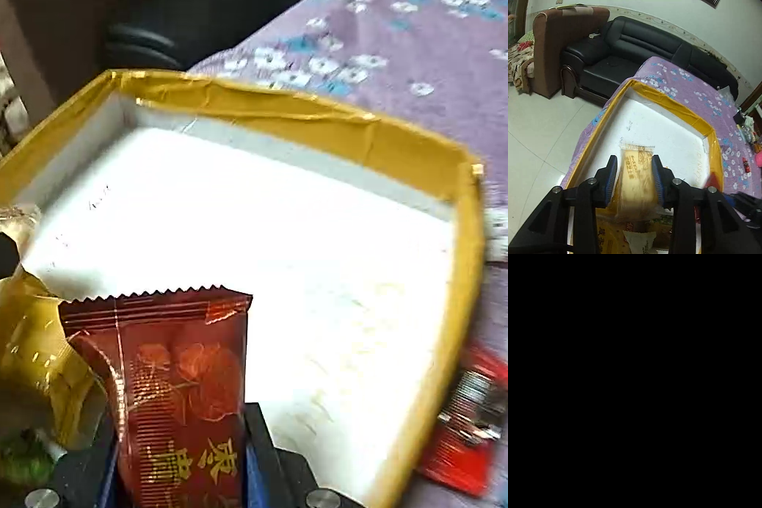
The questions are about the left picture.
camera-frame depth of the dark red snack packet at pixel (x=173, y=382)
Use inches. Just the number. 3.7
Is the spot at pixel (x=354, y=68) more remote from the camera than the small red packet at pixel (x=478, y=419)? yes
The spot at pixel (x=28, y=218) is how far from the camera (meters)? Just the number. 0.175
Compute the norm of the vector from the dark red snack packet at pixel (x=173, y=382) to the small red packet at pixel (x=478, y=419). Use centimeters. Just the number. 11.3
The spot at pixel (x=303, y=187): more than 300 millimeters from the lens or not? no
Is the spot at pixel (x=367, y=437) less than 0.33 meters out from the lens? yes
